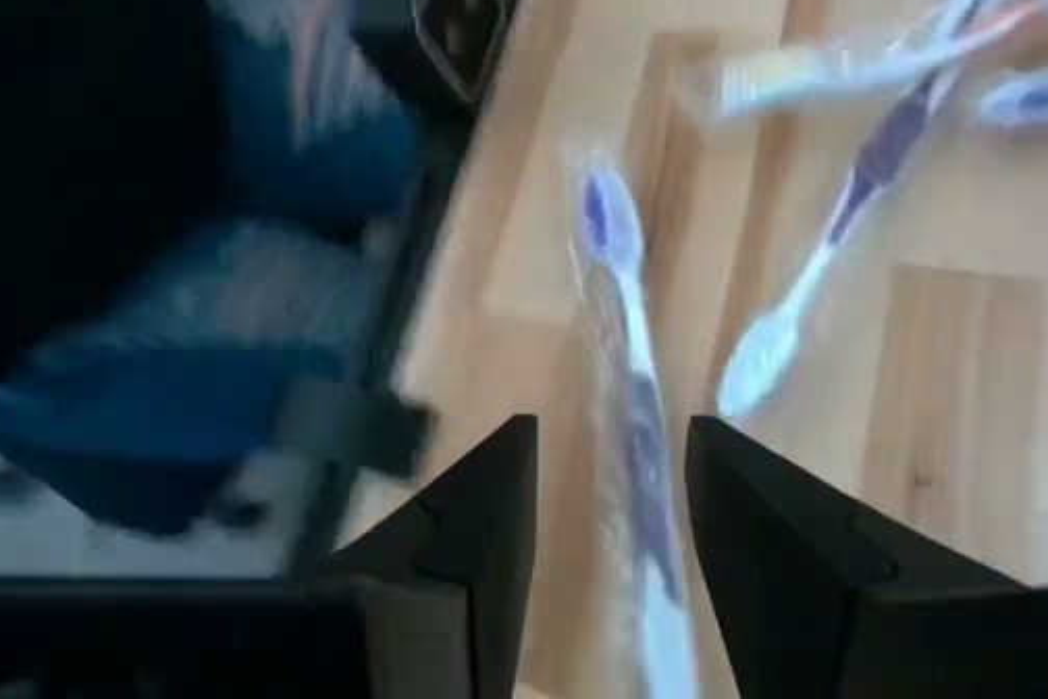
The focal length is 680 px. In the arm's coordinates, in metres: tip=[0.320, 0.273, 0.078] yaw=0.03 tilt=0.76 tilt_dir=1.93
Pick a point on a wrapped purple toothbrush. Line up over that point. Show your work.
Wrapped purple toothbrush: pixel (626, 433)
Spot straight below the gripper: (680, 496)
Gap right in the picture ≈ -0.013 m
Gap up in the picture ≈ 0.017 m
Picture right, in the arm's axes = (cos(yaw), sin(yaw)) = (cos(0.03), sin(0.03)) = (1.000, 0.030)
Picture up, in the arm's axes = (-sin(yaw), cos(yaw)) = (-0.030, 1.000)
Move = gap right × picture right + gap up × picture up = -0.013 × (1.000, 0.030) + 0.017 × (-0.030, 1.000) = (-0.014, 0.017) m
New position = tip + move = (0.320, 0.273) + (-0.014, 0.017) = (0.306, 0.290) m
Distance to move = √((-0.014)² + 0.017²) = 0.022 m
Lined up already (within 0.02 m)? 0.022 ≥ 0.02, so no
